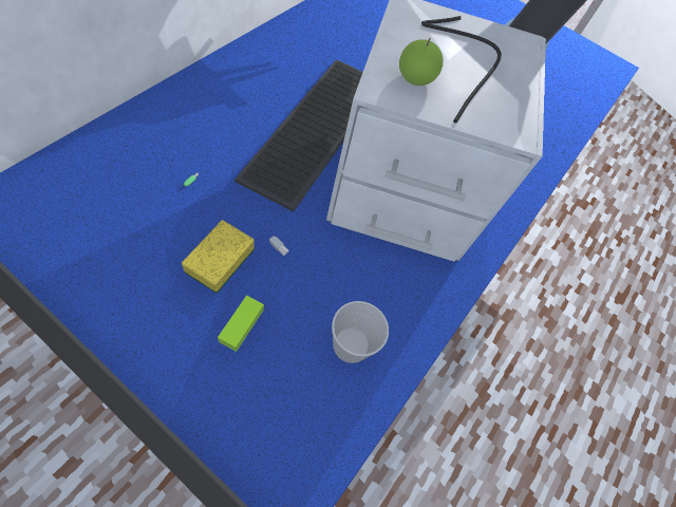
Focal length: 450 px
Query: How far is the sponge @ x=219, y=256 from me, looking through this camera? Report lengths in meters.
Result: 0.744 m
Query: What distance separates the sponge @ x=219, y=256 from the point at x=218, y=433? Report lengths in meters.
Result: 0.276 m
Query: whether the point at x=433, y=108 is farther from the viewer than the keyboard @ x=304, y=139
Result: No
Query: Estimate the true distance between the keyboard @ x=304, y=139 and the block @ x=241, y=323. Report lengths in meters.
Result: 0.421 m
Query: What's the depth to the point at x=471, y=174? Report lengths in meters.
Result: 0.644 m
